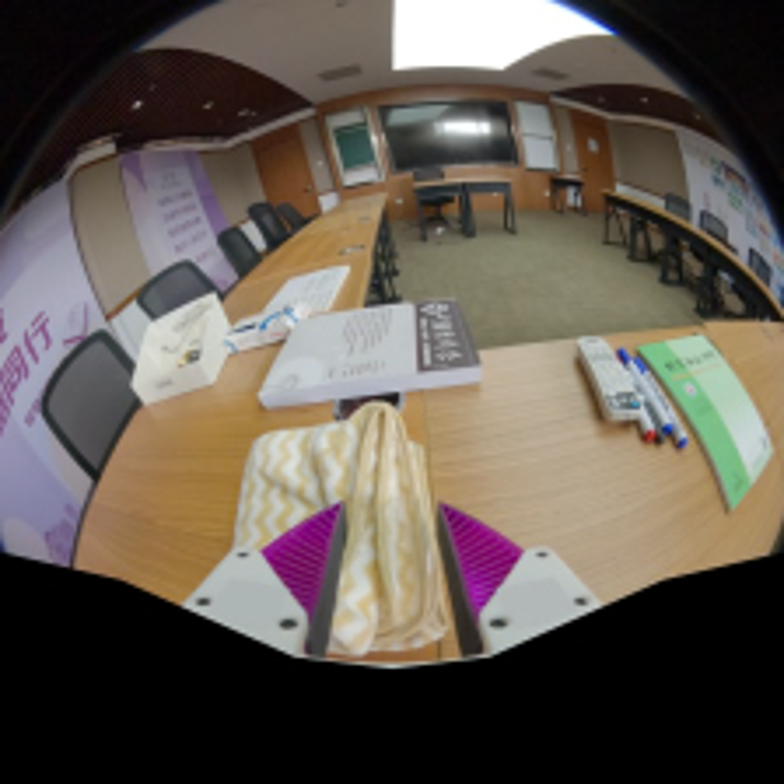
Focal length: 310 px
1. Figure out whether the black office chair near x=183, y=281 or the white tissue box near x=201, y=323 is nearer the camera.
white tissue box
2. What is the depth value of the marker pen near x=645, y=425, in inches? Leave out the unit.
9.2
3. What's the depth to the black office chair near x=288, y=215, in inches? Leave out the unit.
104.3
